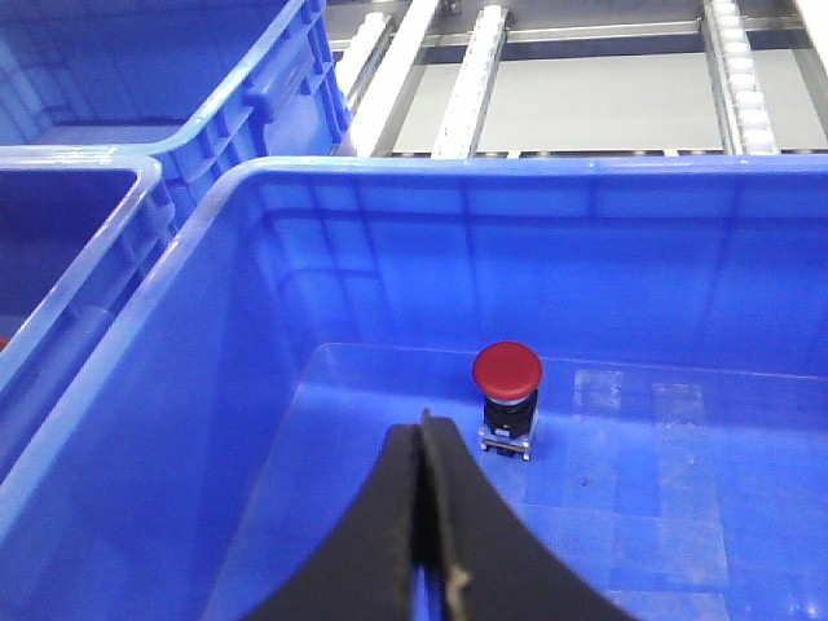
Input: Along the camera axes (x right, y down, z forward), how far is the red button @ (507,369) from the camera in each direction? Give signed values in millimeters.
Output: (49, 40, 352)
